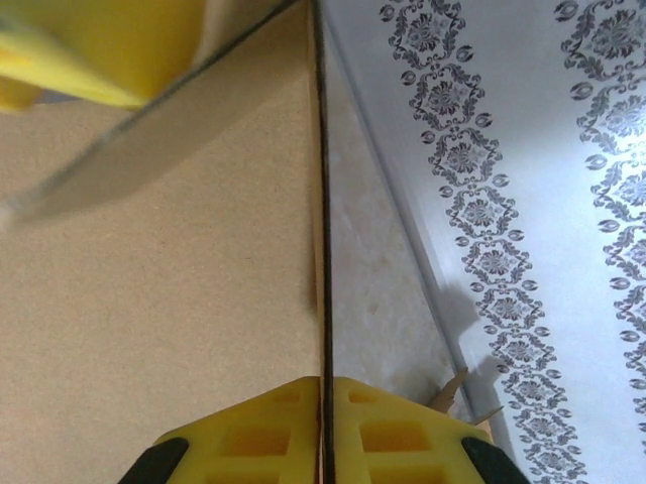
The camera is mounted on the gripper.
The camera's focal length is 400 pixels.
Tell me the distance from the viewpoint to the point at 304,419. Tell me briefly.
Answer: Estimated at 0.070m.
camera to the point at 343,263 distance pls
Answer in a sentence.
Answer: I'd estimate 0.351m.
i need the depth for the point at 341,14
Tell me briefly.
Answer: 0.379m.
